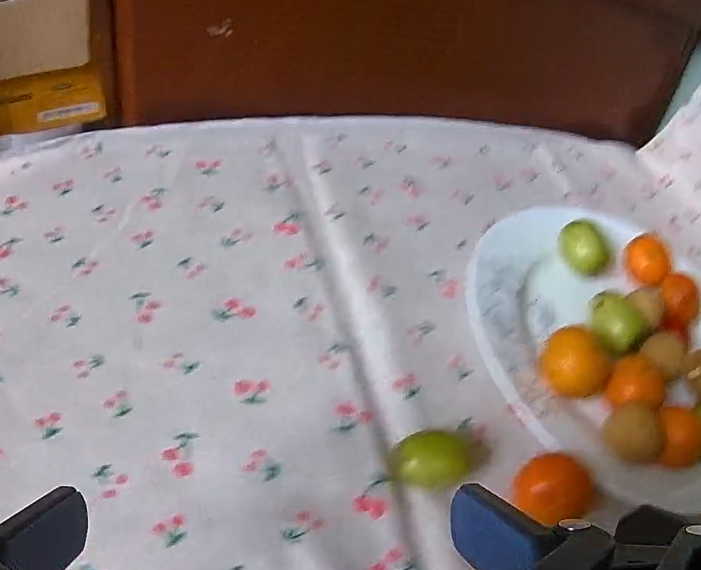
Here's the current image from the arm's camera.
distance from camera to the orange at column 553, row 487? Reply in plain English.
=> In this image, the depth of the orange at column 553, row 487 is roughly 0.207 m.
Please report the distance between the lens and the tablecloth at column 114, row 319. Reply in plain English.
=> The camera depth at the tablecloth at column 114, row 319 is 0.252 m.
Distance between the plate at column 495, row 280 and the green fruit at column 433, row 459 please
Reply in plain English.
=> Going straight from the plate at column 495, row 280 to the green fruit at column 433, row 459 covers 0.119 m.
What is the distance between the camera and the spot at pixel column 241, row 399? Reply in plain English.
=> The estimated depth of the spot at pixel column 241, row 399 from the camera is 0.236 m.
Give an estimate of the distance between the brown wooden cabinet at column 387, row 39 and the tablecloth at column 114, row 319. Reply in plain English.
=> Straight-line distance, the brown wooden cabinet at column 387, row 39 to the tablecloth at column 114, row 319: 0.245 m.
